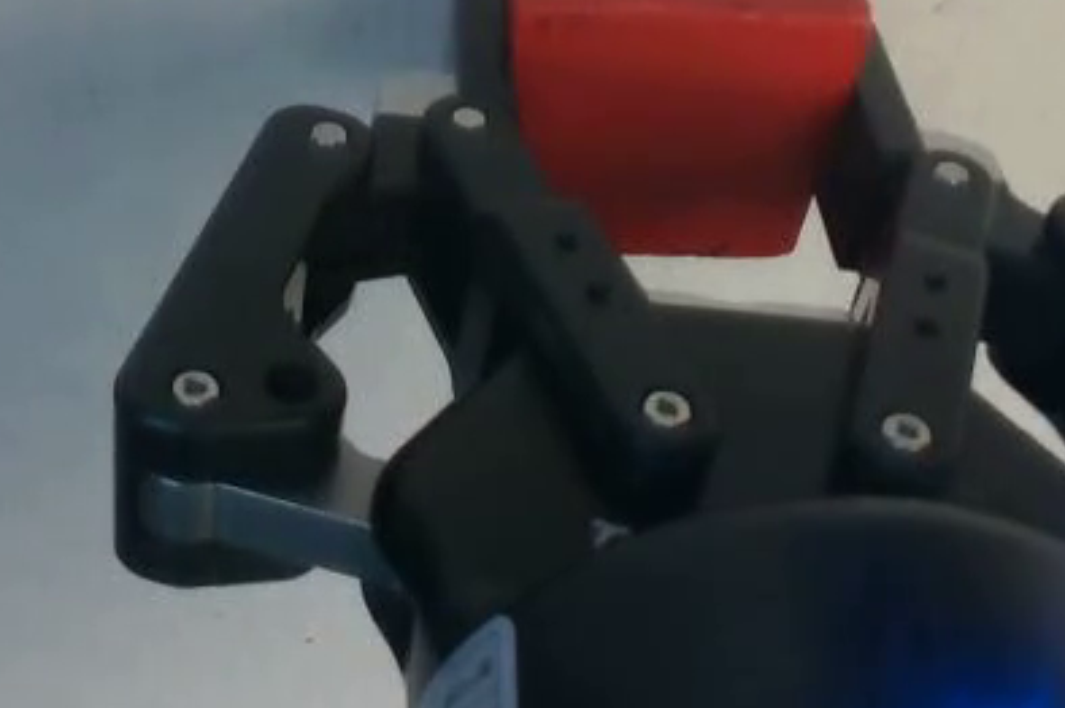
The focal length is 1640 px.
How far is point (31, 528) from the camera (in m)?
0.396
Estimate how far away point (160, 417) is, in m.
0.154
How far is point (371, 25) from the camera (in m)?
0.289
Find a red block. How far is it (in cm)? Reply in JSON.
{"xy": [687, 1], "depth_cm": 22.5}
